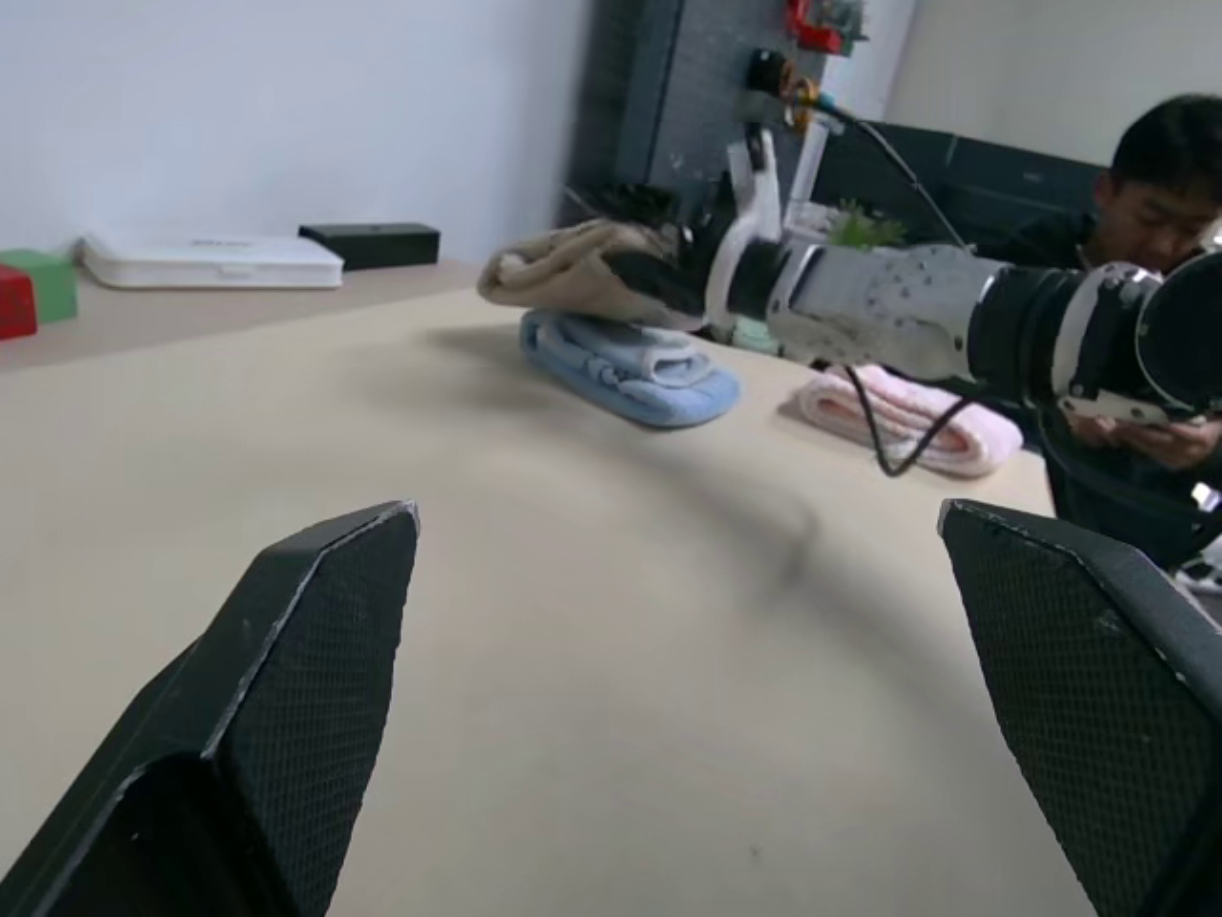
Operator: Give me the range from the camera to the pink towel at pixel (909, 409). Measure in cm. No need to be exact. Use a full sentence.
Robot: Measured from the camera, the pink towel at pixel (909, 409) is 61 cm away.
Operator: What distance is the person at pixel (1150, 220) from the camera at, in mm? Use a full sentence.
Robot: In this image, the depth of the person at pixel (1150, 220) is roughly 1020 mm.
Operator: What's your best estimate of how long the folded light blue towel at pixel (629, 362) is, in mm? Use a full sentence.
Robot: End to end, the folded light blue towel at pixel (629, 362) spans about 178 mm.
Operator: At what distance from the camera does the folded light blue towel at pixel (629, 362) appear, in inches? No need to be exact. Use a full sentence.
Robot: The folded light blue towel at pixel (629, 362) sits 22 in from the camera.
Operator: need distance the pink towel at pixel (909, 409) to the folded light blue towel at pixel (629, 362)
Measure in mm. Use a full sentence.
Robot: Taking depth into account, the pink towel at pixel (909, 409) and the folded light blue towel at pixel (629, 362) are 239 mm apart.
